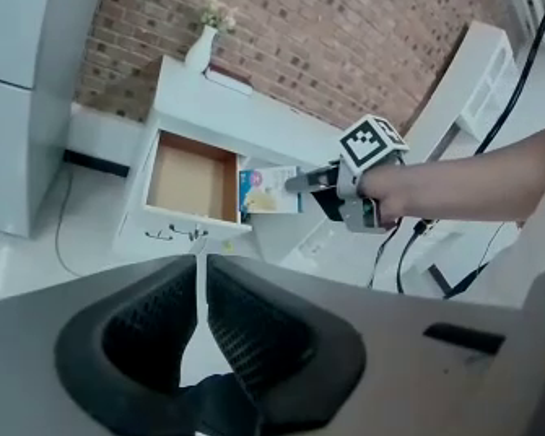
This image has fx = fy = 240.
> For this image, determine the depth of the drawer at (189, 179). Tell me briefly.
The camera is separated from the drawer at (189, 179) by 81.5 centimetres.
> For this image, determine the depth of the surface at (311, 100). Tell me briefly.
The camera is separated from the surface at (311, 100) by 142.3 centimetres.
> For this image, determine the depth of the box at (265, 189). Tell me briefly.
The camera is separated from the box at (265, 189) by 49.1 centimetres.
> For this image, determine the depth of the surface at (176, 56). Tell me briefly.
The camera is separated from the surface at (176, 56) by 93.0 centimetres.
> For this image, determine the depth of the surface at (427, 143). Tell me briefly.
The camera is separated from the surface at (427, 143) by 179.7 centimetres.
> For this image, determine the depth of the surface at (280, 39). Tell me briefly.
The camera is separated from the surface at (280, 39) by 106.5 centimetres.
